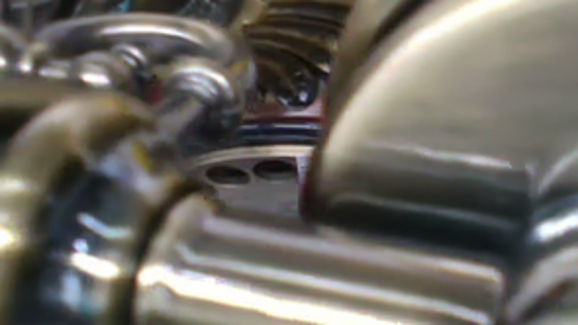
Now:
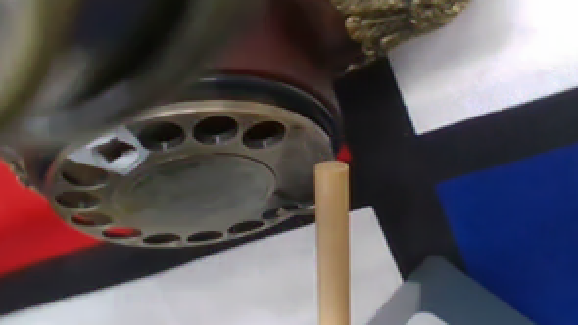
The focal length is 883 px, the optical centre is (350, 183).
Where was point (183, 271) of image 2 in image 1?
hidden
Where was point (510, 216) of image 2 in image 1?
hidden
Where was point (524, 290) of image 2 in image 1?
out of view
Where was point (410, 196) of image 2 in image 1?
hidden
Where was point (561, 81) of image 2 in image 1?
out of view
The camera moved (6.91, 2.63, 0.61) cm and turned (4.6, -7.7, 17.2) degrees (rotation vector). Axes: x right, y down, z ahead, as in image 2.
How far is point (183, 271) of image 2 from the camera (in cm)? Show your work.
Match in image 1: hidden, so can't triangulate
Estimated depth ≈ 37.0 cm
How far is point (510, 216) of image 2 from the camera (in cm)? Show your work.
Match in image 1: hidden, so can't triangulate
Estimated depth ≈ 33.4 cm
